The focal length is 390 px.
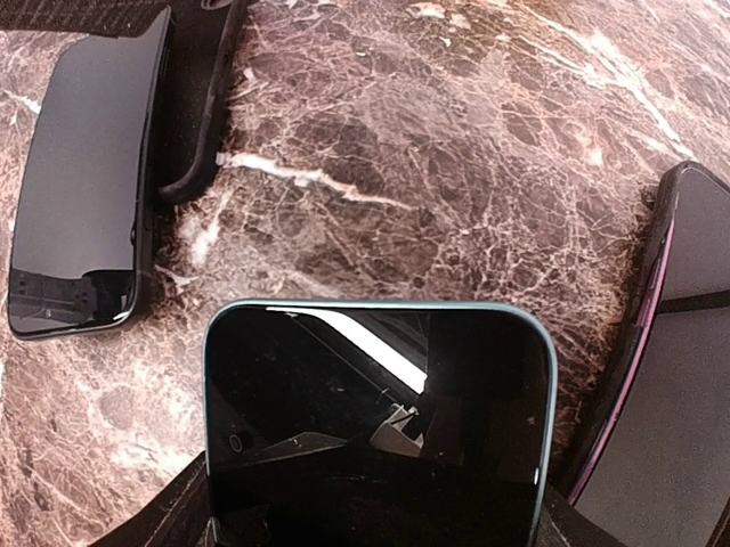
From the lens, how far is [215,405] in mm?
75

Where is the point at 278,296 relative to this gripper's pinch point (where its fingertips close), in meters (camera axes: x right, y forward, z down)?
(-0.023, 0.024, -0.045)

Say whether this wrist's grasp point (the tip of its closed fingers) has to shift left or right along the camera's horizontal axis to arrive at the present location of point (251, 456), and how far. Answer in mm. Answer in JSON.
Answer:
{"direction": "left", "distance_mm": 22}

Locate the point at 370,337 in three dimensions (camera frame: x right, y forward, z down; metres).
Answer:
(0.003, 0.073, 0.012)

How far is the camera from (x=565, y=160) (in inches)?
4.71

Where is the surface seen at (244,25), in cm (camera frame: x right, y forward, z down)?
(-5.0, 15.0, -11.4)

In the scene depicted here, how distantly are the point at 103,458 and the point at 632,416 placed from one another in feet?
0.56

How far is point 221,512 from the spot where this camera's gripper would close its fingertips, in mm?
37

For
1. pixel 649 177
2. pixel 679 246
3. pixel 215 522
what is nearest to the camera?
pixel 215 522

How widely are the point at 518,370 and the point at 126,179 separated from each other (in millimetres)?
127

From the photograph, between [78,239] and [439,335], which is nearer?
[439,335]

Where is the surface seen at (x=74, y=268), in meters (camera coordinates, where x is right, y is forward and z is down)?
(-0.094, 0.108, -0.002)

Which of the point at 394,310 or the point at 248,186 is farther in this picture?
the point at 248,186

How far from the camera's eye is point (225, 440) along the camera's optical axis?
7.4 centimetres

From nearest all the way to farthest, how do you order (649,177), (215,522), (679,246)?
1. (215,522)
2. (679,246)
3. (649,177)

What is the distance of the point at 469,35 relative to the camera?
13.7 centimetres

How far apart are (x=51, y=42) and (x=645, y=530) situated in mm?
386

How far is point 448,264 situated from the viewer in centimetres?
11.5

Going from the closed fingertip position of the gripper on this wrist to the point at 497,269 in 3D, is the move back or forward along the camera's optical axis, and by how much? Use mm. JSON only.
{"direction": "forward", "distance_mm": 20}

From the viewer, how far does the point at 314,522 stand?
0.07 metres

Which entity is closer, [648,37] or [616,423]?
[616,423]

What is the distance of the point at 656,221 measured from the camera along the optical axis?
0.328 ft

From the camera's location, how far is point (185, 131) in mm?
123

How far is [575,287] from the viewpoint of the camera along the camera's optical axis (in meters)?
0.11

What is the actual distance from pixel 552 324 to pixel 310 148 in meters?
0.10

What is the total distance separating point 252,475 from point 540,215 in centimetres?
11.0

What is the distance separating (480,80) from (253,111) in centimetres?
8.7
